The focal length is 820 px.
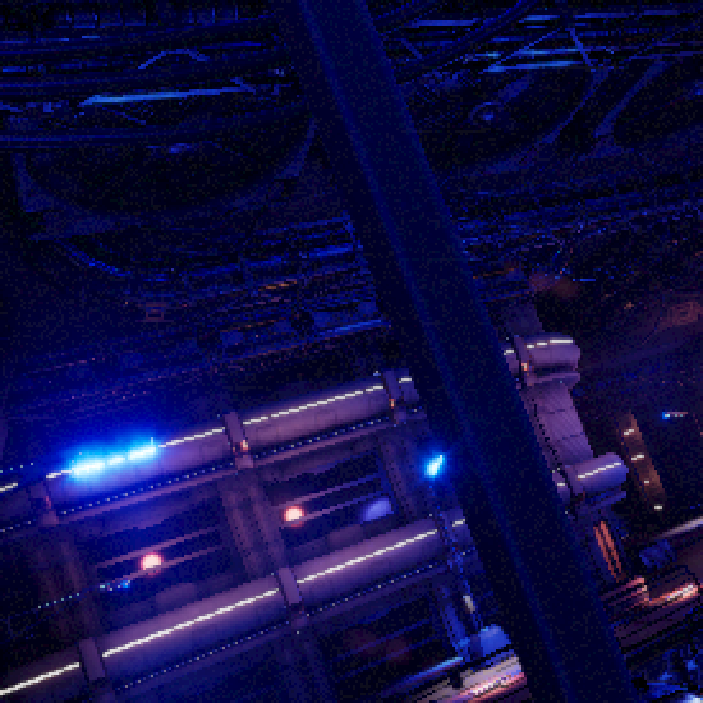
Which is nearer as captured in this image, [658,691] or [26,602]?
[658,691]

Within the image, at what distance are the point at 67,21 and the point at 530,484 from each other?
8709 mm

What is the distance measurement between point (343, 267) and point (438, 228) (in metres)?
16.1

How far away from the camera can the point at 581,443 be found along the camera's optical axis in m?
28.0

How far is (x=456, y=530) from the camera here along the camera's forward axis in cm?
2403

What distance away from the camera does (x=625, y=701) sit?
182 centimetres

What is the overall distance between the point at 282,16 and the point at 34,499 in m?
21.1

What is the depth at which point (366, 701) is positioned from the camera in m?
22.6

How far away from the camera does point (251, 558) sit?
75.5 ft

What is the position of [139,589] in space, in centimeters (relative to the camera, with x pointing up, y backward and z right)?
(-653, -2262, -554)

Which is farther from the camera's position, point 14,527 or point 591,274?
point 591,274

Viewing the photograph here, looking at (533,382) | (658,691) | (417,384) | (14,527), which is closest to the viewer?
(417,384)

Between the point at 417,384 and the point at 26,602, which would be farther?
the point at 26,602

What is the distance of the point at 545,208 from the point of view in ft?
67.5

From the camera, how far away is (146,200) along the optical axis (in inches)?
665

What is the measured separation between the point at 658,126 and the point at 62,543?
18.8m

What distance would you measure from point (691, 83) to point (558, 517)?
64.6 ft

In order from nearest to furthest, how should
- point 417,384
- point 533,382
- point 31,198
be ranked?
point 417,384
point 31,198
point 533,382

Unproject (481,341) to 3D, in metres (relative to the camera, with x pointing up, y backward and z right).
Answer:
(0.02, -2.08, 0.34)

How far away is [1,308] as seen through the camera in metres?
20.3

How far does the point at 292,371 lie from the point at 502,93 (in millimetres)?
11933

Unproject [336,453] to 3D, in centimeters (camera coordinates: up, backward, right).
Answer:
(-325, -2520, -31)

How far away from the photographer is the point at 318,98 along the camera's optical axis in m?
2.33
